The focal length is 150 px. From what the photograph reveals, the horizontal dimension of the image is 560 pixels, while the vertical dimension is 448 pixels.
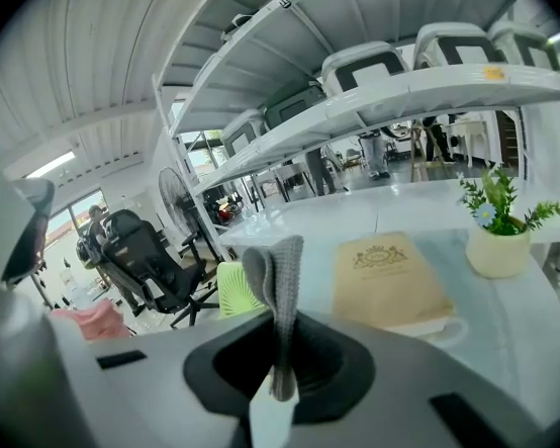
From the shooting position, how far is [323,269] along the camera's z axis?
0.347 metres

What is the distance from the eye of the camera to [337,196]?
36.93 inches

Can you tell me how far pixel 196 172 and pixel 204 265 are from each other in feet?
11.666

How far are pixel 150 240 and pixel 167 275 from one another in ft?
1.006

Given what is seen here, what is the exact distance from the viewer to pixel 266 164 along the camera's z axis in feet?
3.815

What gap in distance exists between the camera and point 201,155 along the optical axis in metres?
4.097

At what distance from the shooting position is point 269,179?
88.63 inches

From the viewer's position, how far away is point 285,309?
0.272ft

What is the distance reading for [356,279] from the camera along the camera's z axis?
221 millimetres

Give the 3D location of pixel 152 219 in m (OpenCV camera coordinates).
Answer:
(-2.740, -0.119, 2.716)

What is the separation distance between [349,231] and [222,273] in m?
0.414

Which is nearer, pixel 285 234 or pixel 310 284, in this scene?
pixel 310 284

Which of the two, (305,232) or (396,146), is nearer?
(305,232)

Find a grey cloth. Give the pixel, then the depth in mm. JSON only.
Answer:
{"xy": [280, 278], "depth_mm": 90}

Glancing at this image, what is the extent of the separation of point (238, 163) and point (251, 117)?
286mm

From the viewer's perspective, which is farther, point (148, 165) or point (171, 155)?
point (171, 155)

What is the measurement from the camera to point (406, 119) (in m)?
0.581

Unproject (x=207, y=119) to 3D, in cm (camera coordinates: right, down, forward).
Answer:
(-48.2, -70.1, 86.1)
